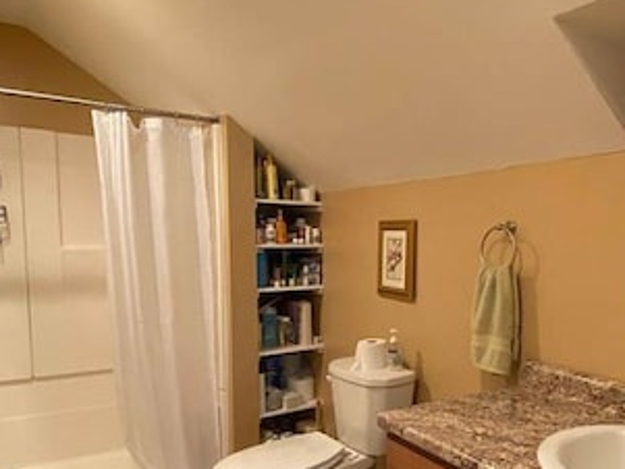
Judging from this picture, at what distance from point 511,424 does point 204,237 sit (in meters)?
1.81

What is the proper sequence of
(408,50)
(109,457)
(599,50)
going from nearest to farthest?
(599,50) → (408,50) → (109,457)

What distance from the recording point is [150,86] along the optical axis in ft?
10.4

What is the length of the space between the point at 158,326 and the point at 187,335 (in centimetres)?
13

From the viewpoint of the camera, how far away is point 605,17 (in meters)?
1.28

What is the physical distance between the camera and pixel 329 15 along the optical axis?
182cm

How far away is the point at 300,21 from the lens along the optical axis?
1928 mm

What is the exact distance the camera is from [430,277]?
2.20 meters

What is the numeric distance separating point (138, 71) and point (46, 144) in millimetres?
599

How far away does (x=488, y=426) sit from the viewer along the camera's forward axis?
1.33m

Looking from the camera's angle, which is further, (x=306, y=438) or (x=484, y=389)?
(x=306, y=438)

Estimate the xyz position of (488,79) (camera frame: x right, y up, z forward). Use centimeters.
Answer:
(50, 43, 162)

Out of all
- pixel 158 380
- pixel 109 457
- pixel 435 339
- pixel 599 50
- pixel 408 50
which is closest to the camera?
pixel 599 50

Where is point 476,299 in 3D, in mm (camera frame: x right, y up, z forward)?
(548, -217, 1847)

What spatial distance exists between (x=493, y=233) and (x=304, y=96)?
91 cm

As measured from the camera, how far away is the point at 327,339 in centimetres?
297

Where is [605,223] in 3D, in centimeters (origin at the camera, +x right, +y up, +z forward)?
(81, 4, 149)

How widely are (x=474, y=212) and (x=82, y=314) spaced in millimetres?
2249

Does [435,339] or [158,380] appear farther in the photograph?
[158,380]

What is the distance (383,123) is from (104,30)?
4.62ft

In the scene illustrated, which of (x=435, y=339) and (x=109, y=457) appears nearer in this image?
(x=435, y=339)

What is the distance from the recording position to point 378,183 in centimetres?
251

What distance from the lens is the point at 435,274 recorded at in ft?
7.14
